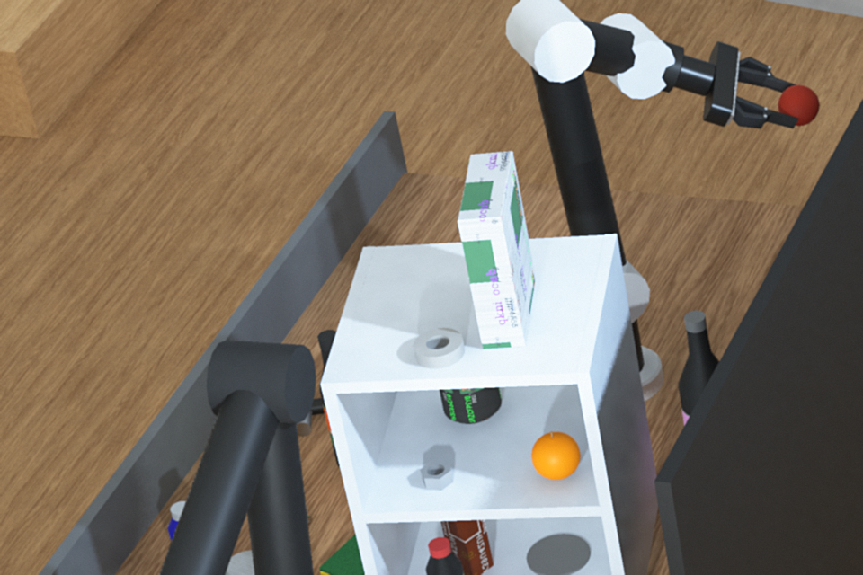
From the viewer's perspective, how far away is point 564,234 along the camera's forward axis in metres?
5.27

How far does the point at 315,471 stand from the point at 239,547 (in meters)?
0.20

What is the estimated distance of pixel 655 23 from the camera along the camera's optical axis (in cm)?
708.4

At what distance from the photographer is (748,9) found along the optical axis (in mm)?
7068

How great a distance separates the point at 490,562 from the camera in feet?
14.94

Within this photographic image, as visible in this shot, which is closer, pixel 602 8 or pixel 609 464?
pixel 609 464

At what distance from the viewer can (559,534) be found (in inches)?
180.62

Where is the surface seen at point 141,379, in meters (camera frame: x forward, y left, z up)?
(6.279, 0.569, -0.181)

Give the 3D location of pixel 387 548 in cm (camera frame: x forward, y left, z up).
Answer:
(447.1, 6.1, -36.5)

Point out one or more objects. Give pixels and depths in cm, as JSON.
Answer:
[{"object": "box", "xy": [497, 250], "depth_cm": 413.4}]

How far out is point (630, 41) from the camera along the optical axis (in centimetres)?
466.7

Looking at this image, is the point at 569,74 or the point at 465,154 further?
the point at 465,154

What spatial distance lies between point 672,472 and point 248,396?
2.101ft

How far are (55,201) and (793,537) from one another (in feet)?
10.05

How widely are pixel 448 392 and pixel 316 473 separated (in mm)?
461

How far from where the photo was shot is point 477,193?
4.16 metres

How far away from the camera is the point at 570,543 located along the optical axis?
456.7 cm

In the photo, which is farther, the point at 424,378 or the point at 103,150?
the point at 103,150
